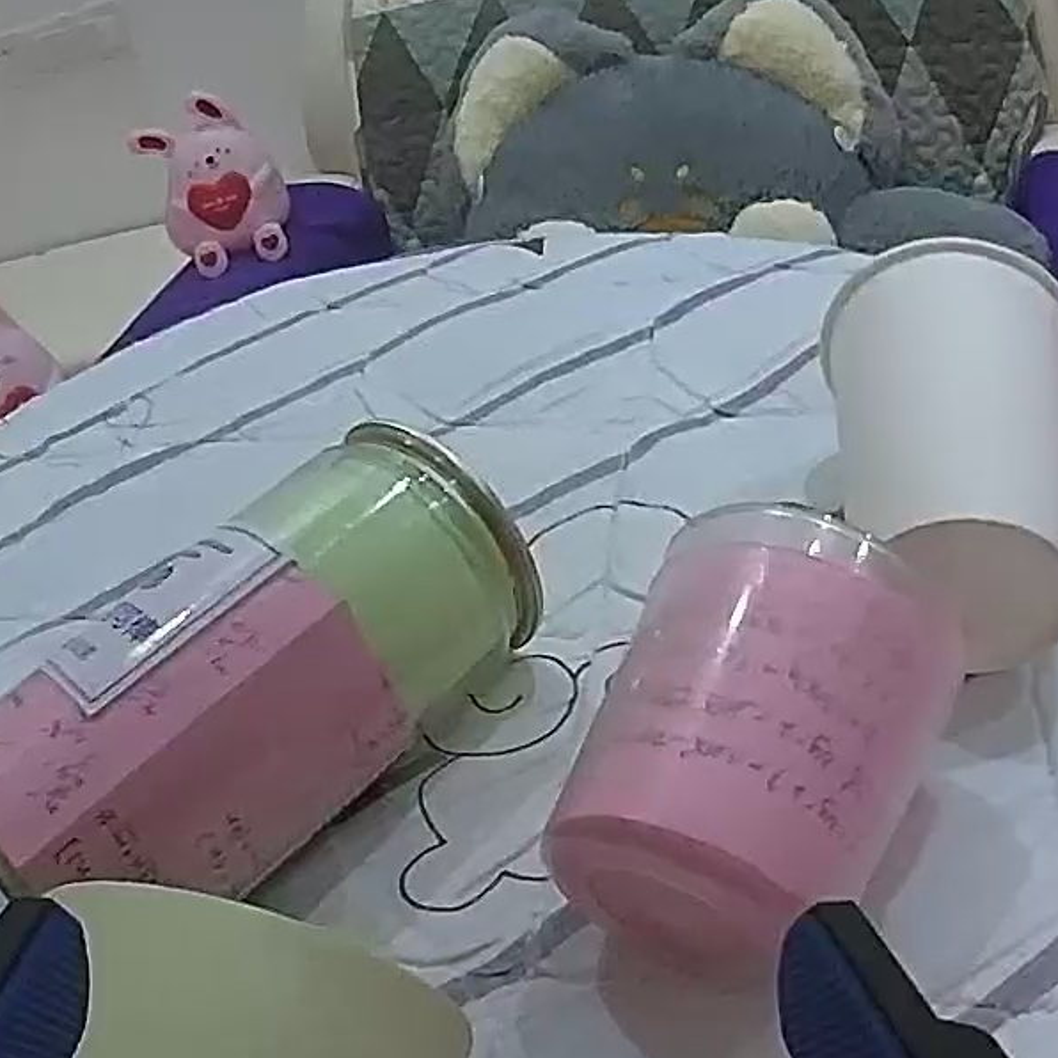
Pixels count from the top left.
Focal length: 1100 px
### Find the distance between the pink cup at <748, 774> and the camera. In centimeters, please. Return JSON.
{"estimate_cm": 16.8}

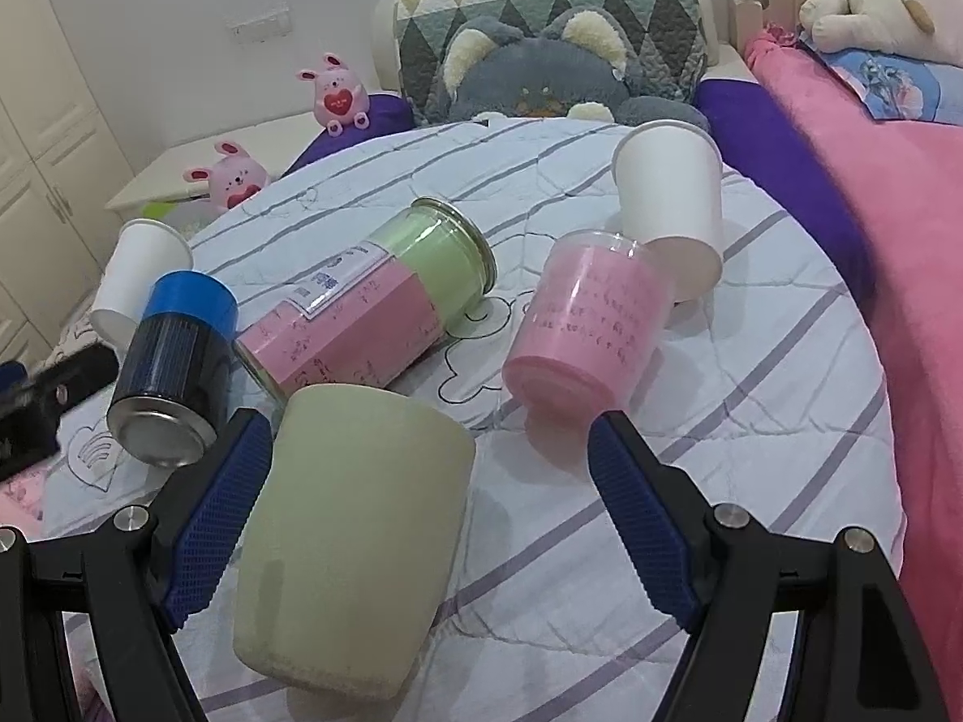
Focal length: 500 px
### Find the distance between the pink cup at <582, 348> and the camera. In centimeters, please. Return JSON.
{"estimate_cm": 18.5}

